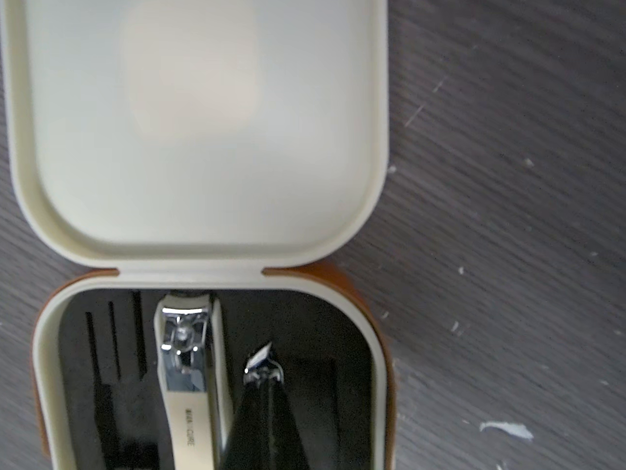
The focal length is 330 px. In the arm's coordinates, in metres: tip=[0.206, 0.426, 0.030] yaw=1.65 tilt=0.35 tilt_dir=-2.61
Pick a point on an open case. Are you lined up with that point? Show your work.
Open case: pixel (45, 370)
Where the gripper would land: (278, 380)
Gap right in the picture ≈ -0.078 m
Gap up in the picture ≈ -0.003 m
Picture right, in the arm's axes = (cos(yaw), sin(yaw)) = (cos(1.65), sin(1.65)) = (-0.079, 0.997)
Picture up, in the arm's axes = (-sin(yaw), cos(yaw)) = (-0.997, -0.079)
Move = gap right · picture right + gap up · picture up = -0.078 · (-0.079, 0.997) + (-0.003) · (-0.997, -0.079) = (0.009, -0.078) m
Target = tip + move = (0.206, 0.426) + (0.009, -0.078) = (0.215, 0.348) m
Distance to move = √(0.009² + (-0.078)²) = 0.079 m
Lined up (within 0.02 m)? 0.079 ≥ 0.02, so no
